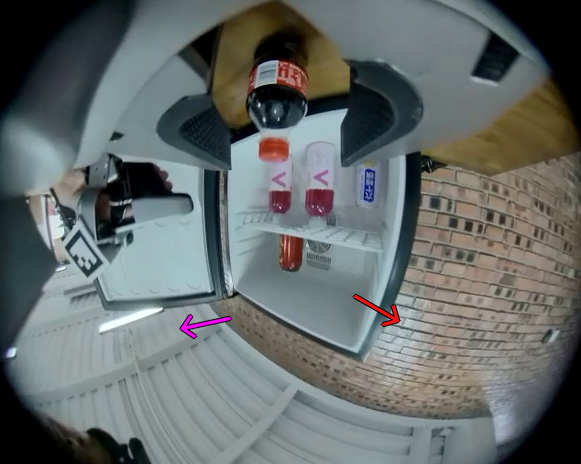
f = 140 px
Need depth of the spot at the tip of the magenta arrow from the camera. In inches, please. 64.5 inches
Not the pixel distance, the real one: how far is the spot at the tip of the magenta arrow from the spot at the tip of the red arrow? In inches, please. 109.8 inches
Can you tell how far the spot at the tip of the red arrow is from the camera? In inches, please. 19.5 inches
